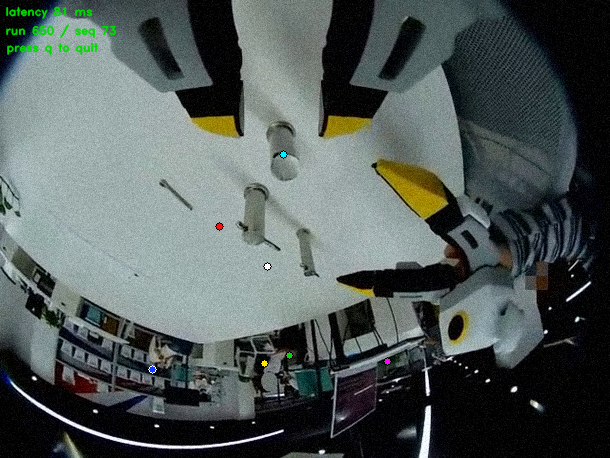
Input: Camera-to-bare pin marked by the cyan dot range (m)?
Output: 0.12 metres.
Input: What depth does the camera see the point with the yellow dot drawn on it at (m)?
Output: 2.05 metres.
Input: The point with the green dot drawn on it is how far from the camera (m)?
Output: 2.11 metres.
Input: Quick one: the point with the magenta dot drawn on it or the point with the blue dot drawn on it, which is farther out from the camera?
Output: The point with the blue dot drawn on it.
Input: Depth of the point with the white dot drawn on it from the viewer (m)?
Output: 0.32 metres.
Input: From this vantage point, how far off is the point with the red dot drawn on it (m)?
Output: 0.24 metres.
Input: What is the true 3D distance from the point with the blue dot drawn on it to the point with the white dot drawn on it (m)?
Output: 5.32 metres.
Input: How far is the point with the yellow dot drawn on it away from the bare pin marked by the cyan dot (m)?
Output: 2.63 metres.
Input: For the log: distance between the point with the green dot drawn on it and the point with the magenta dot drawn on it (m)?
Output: 1.41 metres.
